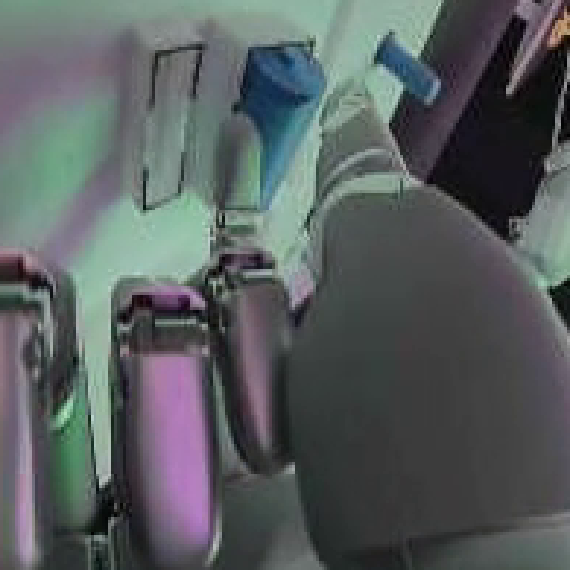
In camera coordinates, the spot at (7, 171) has a depth of 4.0 in.
The scene depth at the spot at (553, 176) is 12.9 in.
By my estimate, the spot at (165, 185) is 5.8 in from the camera.
The camera sees the spot at (182, 261) at a depth of 8.5 in.
